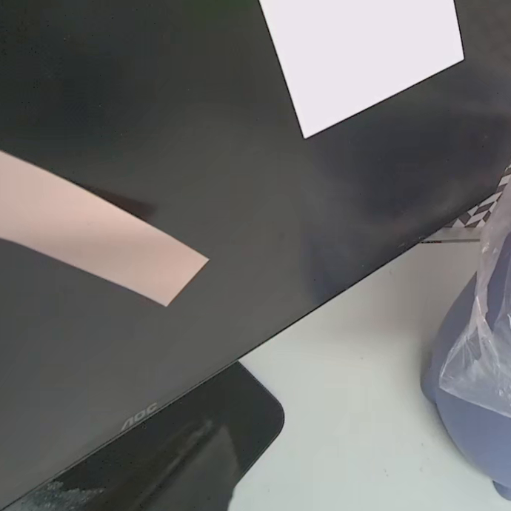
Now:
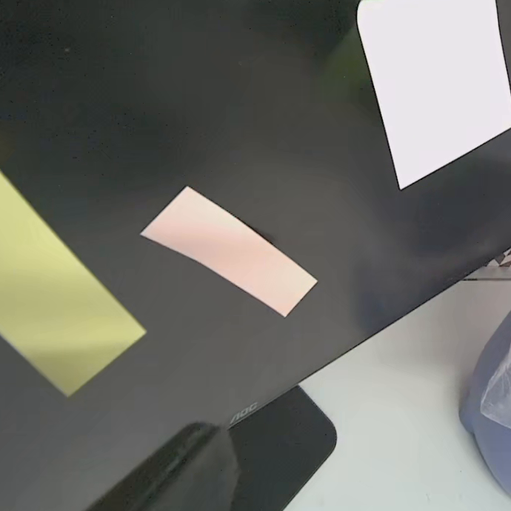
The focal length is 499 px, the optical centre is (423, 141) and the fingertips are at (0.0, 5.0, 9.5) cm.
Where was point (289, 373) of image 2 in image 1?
[194, 369]
